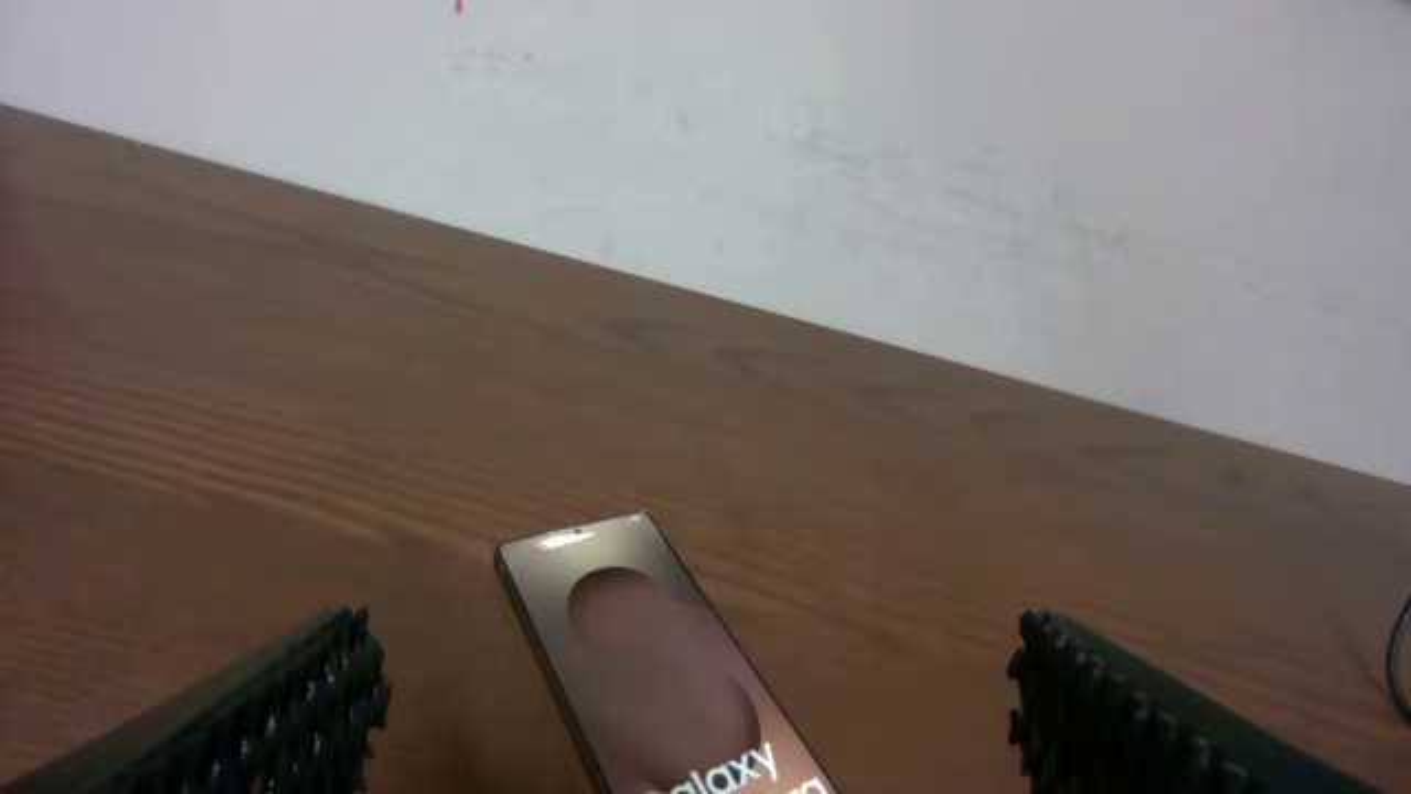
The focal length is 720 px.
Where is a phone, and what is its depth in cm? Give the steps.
Position in the image: (669, 706)
Endpoints: (573, 734), (726, 629)
Span in pixels = √((726 - 573)² + (734 - 629)²) = 186 px
Actual span ≈ 7.5 cm
Distance from the camera = focal length · actual span / span in pixels = 720 · 7.5 / 186 = 29.0 cm
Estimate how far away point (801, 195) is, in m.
0.573
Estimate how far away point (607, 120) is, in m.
0.542
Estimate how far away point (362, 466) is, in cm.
33.5
